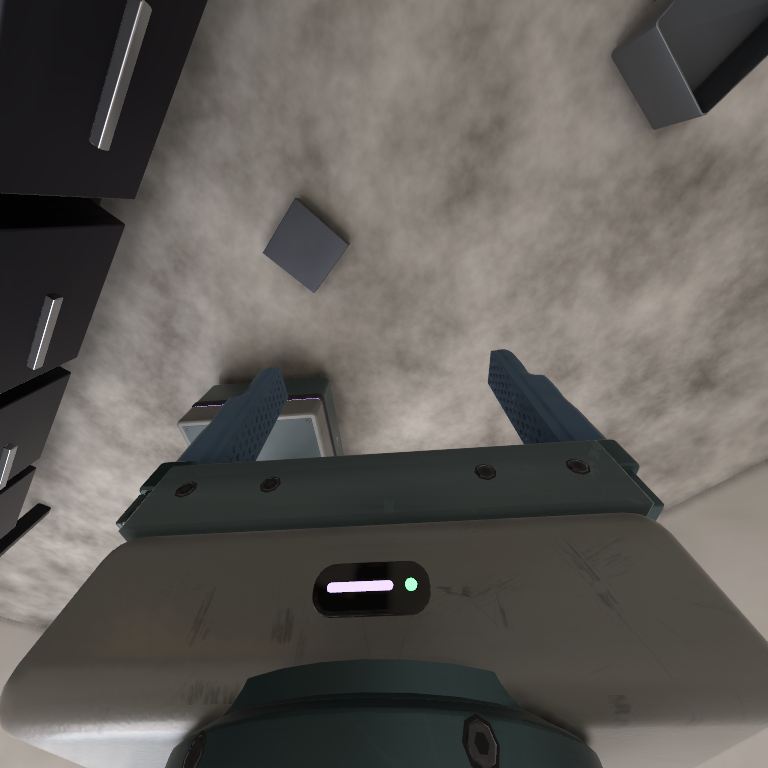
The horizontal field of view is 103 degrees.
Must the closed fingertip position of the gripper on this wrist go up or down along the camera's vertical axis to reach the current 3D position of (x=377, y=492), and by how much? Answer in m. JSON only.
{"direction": "down", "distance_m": 0.029}

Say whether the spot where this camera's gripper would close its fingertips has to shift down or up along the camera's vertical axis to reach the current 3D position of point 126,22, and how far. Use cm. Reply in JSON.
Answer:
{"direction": "up", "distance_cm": 47.0}

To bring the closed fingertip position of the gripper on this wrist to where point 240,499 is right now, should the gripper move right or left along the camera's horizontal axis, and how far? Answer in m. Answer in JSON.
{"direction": "left", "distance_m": 0.033}

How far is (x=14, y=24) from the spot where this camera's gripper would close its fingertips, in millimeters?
602

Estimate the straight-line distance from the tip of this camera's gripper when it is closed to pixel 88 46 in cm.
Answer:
65.8

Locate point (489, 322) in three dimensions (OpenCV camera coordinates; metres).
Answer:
(0.360, -0.210, 1.028)

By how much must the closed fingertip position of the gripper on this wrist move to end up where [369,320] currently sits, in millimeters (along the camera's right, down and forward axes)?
(-50, -211, 863)

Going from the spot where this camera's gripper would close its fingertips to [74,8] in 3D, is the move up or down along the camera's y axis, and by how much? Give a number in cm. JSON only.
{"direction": "up", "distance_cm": 46.1}

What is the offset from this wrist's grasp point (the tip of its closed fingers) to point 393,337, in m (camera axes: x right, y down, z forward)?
(0.033, -0.158, 0.893)

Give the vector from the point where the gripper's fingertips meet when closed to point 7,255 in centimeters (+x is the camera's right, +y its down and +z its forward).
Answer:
(-62.2, -20.7, 33.4)

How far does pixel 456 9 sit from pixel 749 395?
1611 millimetres

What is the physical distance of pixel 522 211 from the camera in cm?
86.5

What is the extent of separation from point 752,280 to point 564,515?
1487 millimetres

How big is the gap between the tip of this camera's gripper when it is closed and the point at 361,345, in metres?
0.921

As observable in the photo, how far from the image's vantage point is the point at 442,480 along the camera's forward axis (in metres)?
0.068

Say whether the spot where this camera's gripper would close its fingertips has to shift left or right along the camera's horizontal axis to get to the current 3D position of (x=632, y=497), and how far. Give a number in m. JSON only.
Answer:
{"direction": "right", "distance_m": 0.049}

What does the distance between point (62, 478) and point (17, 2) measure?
1770 millimetres

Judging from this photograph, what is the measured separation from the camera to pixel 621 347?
1.071 m

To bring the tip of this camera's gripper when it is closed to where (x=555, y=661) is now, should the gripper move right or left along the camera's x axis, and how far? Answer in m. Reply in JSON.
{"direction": "right", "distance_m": 0.022}

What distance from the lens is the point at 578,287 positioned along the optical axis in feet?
3.179
